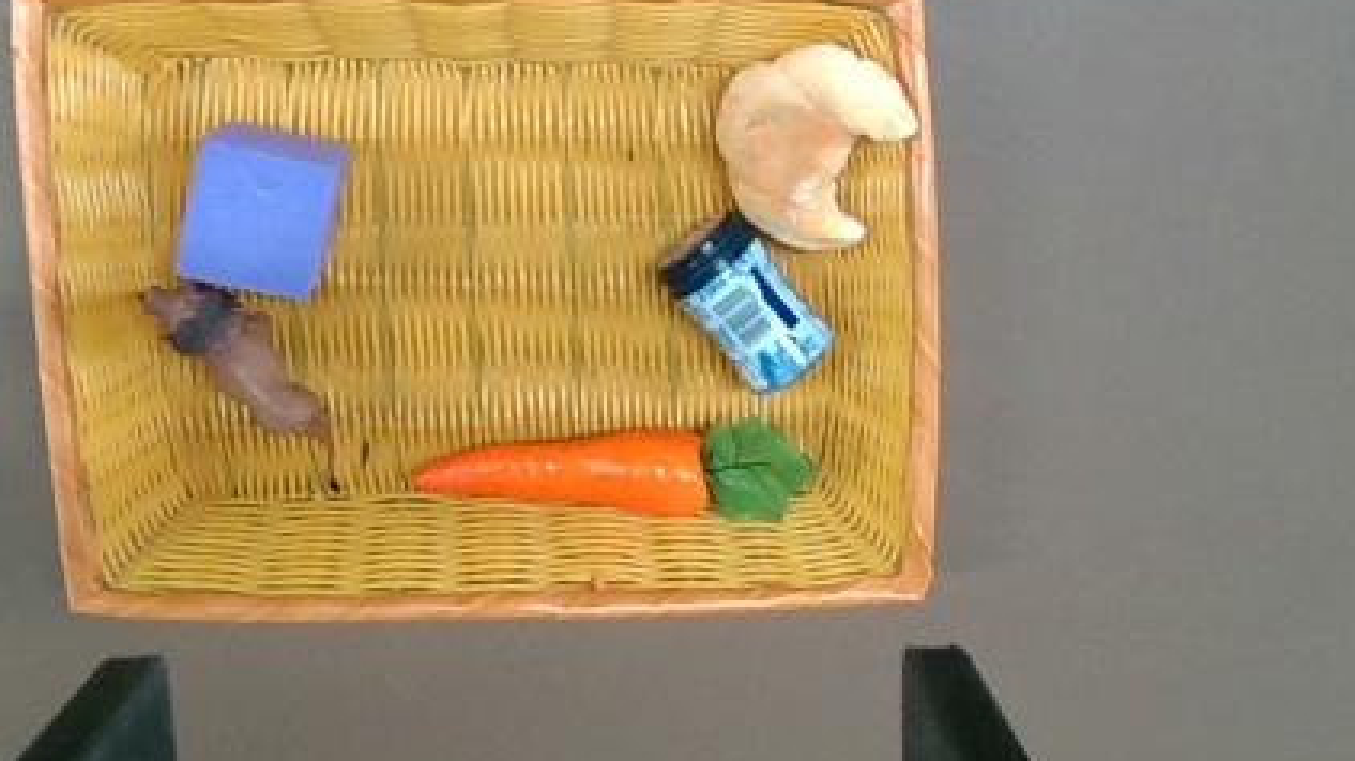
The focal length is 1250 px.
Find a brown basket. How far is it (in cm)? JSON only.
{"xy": [528, 117], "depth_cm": 60.0}
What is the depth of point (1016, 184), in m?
0.618
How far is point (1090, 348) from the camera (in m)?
0.627
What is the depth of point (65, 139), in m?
0.541
